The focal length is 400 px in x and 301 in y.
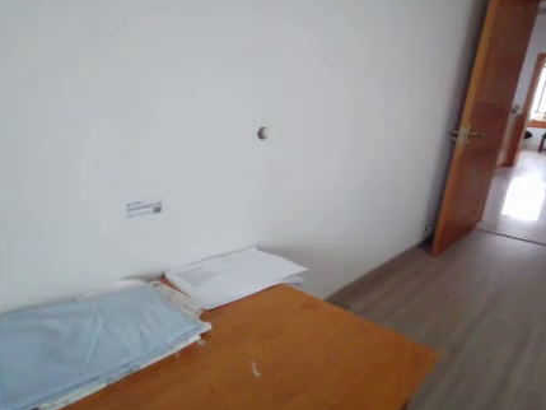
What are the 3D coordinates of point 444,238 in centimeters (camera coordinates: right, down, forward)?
(100.9, 26.1, 231.4)

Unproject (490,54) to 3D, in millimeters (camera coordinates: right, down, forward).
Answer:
(1020, -932, 1709)

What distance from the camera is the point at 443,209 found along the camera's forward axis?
7.156 feet

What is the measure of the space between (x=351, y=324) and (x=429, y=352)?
0.499 ft

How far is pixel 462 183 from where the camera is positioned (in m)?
2.15

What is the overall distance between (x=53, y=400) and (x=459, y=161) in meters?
2.00

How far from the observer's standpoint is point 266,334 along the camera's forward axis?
0.78 metres

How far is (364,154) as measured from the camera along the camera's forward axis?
1749 millimetres

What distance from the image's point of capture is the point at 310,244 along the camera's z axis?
1730 millimetres

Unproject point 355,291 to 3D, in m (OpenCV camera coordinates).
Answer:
(0.380, 0.514, 1.847)

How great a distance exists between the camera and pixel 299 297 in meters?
0.92

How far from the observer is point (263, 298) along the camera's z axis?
91.4cm

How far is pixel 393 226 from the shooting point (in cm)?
194.3

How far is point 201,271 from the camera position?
1.05 metres
